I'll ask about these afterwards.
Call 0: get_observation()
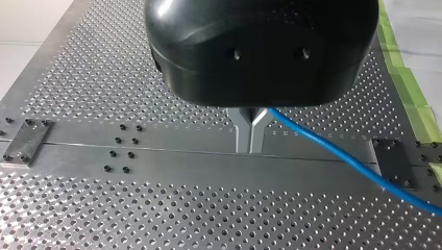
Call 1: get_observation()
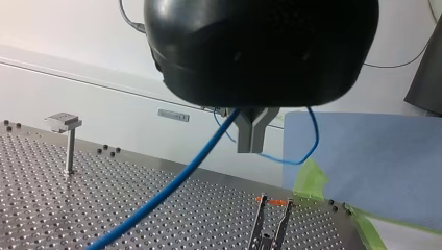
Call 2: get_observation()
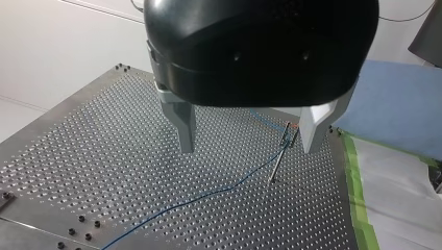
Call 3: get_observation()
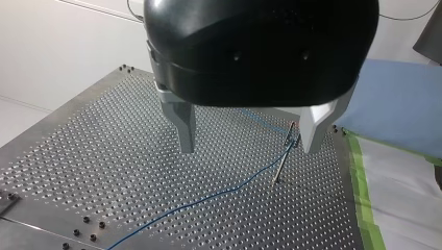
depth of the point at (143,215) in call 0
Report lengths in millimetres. 470 mm
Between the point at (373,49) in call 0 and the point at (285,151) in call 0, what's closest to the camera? the point at (285,151) in call 0
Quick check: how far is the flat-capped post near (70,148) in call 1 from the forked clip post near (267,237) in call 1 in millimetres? 418 mm
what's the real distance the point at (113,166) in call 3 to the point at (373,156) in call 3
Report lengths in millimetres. 765 mm
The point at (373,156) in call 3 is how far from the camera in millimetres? 990 mm
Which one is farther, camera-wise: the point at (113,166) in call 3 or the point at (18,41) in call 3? the point at (18,41) in call 3
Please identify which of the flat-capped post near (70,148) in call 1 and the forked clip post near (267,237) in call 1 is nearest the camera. the forked clip post
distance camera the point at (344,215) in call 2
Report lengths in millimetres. 735 mm
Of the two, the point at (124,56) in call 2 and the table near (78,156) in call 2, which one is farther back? the point at (124,56) in call 2
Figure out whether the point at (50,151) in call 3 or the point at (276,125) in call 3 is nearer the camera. the point at (50,151) in call 3
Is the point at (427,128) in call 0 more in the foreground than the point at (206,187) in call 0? no
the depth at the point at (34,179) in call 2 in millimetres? 615 mm
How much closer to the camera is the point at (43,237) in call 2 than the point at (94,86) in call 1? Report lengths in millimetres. 664 mm
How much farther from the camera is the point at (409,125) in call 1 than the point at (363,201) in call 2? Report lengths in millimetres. 272 mm
